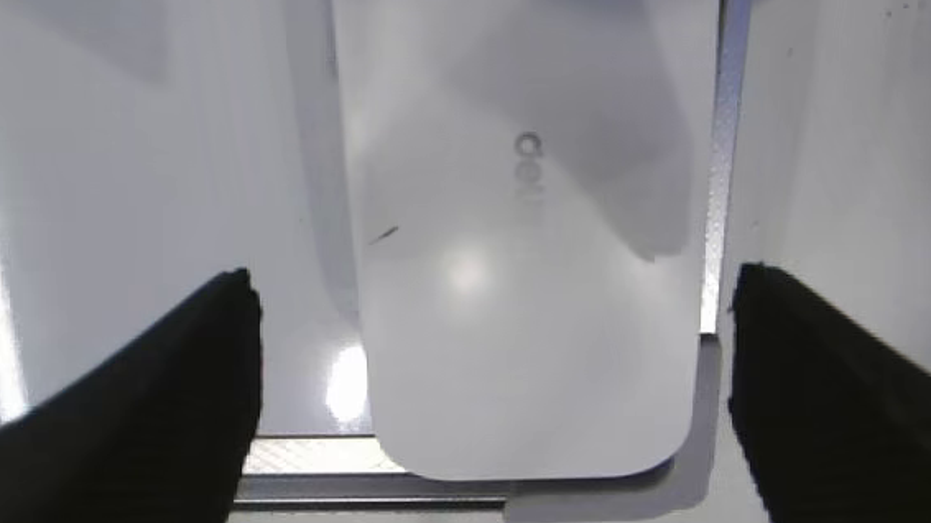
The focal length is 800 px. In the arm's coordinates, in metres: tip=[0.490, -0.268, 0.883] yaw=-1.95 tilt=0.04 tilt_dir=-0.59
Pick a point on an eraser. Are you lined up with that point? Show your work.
Eraser: at (522, 130)
Spot straight below the gripper: (488, 234)
Gap right in the picture ≈ 0.005 m
Gap up in the picture ≈ 0.019 m
Picture right, in the arm's axes = (cos(yaw), sin(yaw)) = (cos(-1.95), sin(-1.95)) = (-0.370, -0.929)
Picture up, in the arm's axes = (-sin(yaw), cos(yaw)) = (0.929, -0.370)
Move = gap right × picture right + gap up × picture up = 0.005 × (-0.370, -0.929) + 0.019 × (0.929, -0.370) = (0.016, -0.012) m
Goal = tip + move = (0.490, -0.268) + (0.016, -0.012) = (0.506, -0.280) m
Length of the move = √(0.016² + (-0.012)²) = 0.02000 m
Lined up (within 0.02 m)? 0.02000 ≥ 0.02, so no
